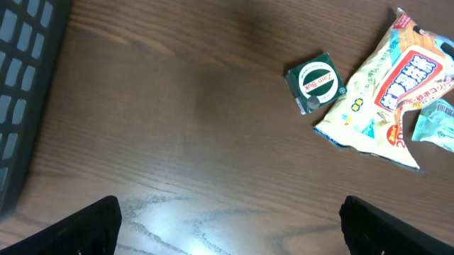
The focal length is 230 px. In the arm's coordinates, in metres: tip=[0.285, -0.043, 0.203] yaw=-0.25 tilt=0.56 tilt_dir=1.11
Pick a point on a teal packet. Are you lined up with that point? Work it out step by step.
Teal packet: pixel (434, 129)
Going straight down, the gripper lands at: (206, 167)
Offset right in the picture ≈ 0.338 m
Offset up in the picture ≈ 0.057 m
Picture right, in the arm's axes = (cos(yaw), sin(yaw)) = (cos(-0.25), sin(-0.25)) = (0.969, -0.247)
Picture up, in the arm's axes = (-sin(yaw), cos(yaw)) = (0.247, 0.969)
Move = offset right × picture right + offset up × picture up = 0.338 × (0.969, -0.247) + 0.057 × (0.247, 0.969) = (0.342, -0.028) m
Target = tip + move = (0.285, -0.043) + (0.342, -0.028) = (0.627, -0.071) m
Distance to move = √(0.342² + (-0.028)²) = 0.343 m
Lined up (within 0.02 m)? 0.343 ≥ 0.02, so no
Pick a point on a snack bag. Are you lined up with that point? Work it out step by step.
Snack bag: pixel (401, 80)
Going straight down, the gripper lands at: (206, 167)
Offset right in the picture ≈ 0.241 m
Offset up in the picture ≈ 0.115 m
Picture right, in the arm's axes = (cos(yaw), sin(yaw)) = (cos(-0.25), sin(-0.25)) = (0.969, -0.247)
Picture up, in the arm's axes = (-sin(yaw), cos(yaw)) = (0.247, 0.969)
Move = offset right × picture right + offset up × picture up = 0.241 × (0.969, -0.247) + 0.115 × (0.247, 0.969) = (0.262, 0.052) m
Target = tip + move = (0.285, -0.043) + (0.262, 0.052) = (0.547, 0.009) m
Distance to move = √(0.262² + 0.052²) = 0.267 m
Lined up (within 0.02 m)? 0.267 ≥ 0.02, so no
